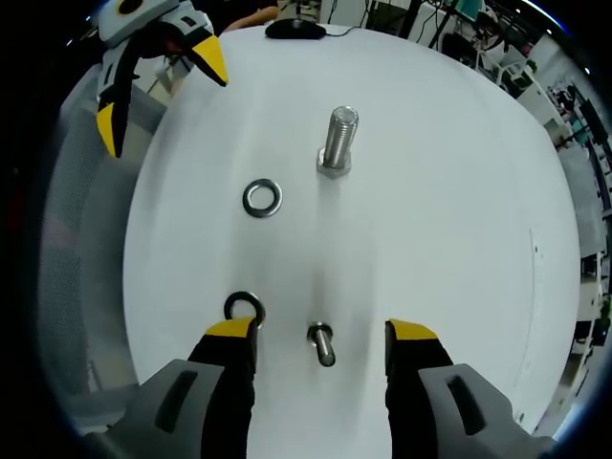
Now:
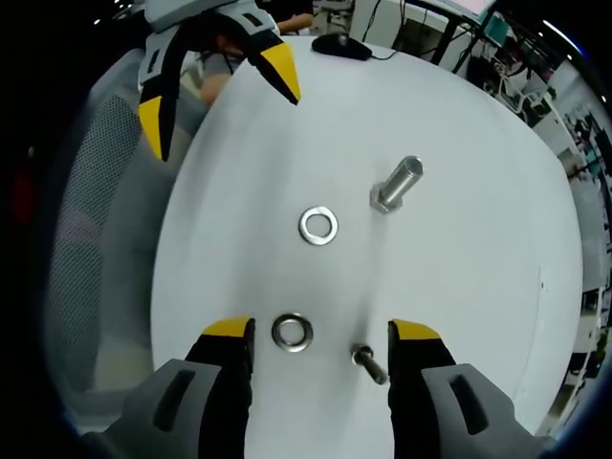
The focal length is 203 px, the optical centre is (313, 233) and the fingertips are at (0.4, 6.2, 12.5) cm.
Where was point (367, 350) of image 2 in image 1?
[324, 328]
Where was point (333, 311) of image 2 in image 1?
[285, 286]
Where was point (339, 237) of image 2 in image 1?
[285, 206]
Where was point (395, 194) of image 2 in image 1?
[338, 153]
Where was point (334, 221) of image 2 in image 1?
[278, 191]
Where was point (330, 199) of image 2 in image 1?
[275, 170]
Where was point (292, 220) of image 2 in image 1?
[238, 196]
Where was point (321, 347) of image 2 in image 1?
[276, 327]
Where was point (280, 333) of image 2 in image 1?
[232, 313]
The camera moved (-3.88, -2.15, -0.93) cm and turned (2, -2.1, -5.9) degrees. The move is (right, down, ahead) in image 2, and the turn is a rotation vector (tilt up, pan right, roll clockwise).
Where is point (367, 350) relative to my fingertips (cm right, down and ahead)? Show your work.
Same point in image 1: (324, 328)
Lens distortion: too large to triangulate
Estimated depth ≈ 14.6 cm
Right of the camera ≈ 4.6 cm
Down from the camera ≈ 9.8 cm
Offset = (right, down, depth) − fingertips = (4.6, 9.8, 14.6) − (0.4, 6.2, 12.5) = (4.2, 3.6, 2.1) cm
Between the fingers? no
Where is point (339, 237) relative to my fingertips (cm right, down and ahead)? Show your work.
Same point in image 1: (285, 206)
Lens distortion: small
Corrected for the turn = (285, 206) rotated by (-2, 2.1, 5.9) degrees = (295, 211)
Shift in x = 295 − 339 = -44 px
Pixels from centre = 295 − 313 = -18 px
Depth = (focal length × move right − pixels from centre × move ahead) / shift = (203 × (-3.88) − (-18) × (-0.93)) / (-44) = (-787.64 − 16.74) / (-44) = -804.38 / (-44) = 18.3 cm
Right of the camera = (x − centre x) × depth / focal length = (339 − 313) × 18.3 / 203 = 2.3 cm
Down from the camera = (y − centre y) × depth / focal length = (237 − 233) × 18.3 / 203 = 0.4 cm
Offset = (right, down, depth) − fingertips = (2.3, 0.4, 18.3) − (0.4, 6.2, 12.5) = (1.9, -5.8, 5.8) cm
Between the fingers? no
